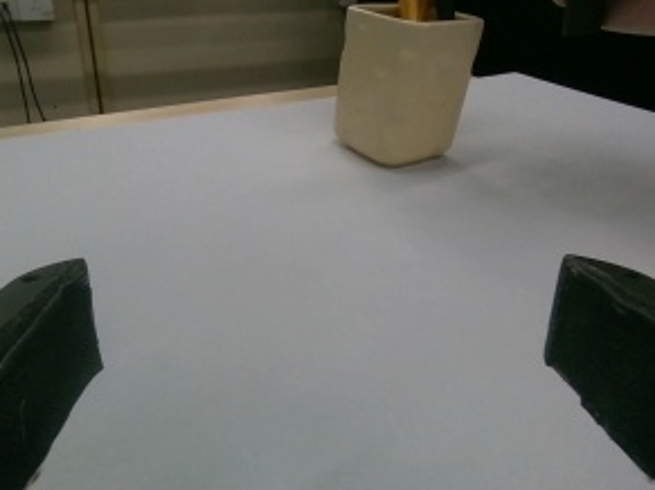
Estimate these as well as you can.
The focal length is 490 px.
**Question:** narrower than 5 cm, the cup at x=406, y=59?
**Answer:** no

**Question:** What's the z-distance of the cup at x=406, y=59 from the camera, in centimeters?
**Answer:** 34 cm from the camera.

